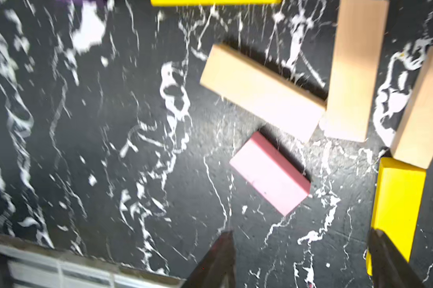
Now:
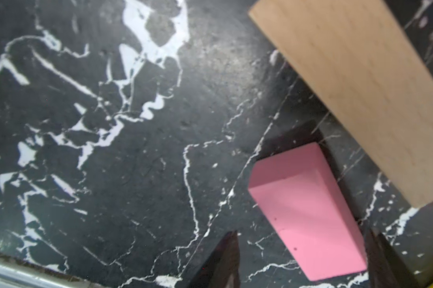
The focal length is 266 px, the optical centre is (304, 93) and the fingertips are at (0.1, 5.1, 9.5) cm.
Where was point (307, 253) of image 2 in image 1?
[276, 198]
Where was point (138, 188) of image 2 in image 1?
[190, 192]
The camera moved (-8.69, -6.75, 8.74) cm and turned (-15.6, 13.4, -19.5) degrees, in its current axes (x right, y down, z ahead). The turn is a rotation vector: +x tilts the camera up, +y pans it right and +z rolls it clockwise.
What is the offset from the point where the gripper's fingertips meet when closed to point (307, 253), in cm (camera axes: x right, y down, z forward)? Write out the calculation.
Match in image 1: (276, 198)
Lens distortion: small
Corrected for the turn = (276, 198) rotated by (15.6, -13.4, 19.5) degrees = (193, 100)
Shift in y = 100 − 253 = -153 px
Pixels from centre = 100 − 93 = 7 px
Depth = (focal length × move down − pixels from centre × move ahead) ÷ shift = (266 × (-6.75) − 7 × 8.74) ÷ (-153) = (-1795.5 − 61.18) ÷ (-153) = -1856.68 ÷ (-153) = 12.1 cm
Right of the camera ≈ 0.1 cm
Down from the camera ≈ 6.8 cm
Offset = (right, down, depth) − fingertips = (0.1, 6.8, 12.1) − (0.1, 5.1, 9.5) = (0.0, 1.7, 2.6) cm
Between the fingers? no
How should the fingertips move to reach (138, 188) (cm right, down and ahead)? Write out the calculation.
Match in image 1: (190, 192)
Lens distortion: small
Corrected for the turn = (190, 192) rotated by (15.6, -13.4, 19.5) degrees = (97, 67)
Shift in y = 67 − 188 = -121 px
Pixels from centre = 67 − 93 = -26 px
Depth = (focal length × move down − pixels from centre × move ahead) ÷ shift = (266 × (-6.75) − (-26) × 8.74) ÷ (-121) = (-1795.5 − (-227.24)) ÷ (-121) = -1568.26 ÷ (-121) = 13.0 cm
Right of the camera ≈ -8.1 cm
Down from the camera ≈ 4.3 cm
Offset = (right, down, depth) − fingertips = (-8.1, 4.3, 13.0) − (0.1, 5.1, 9.5) = (-8.2, -0.8, 3.5) cm
Between the fingers? no
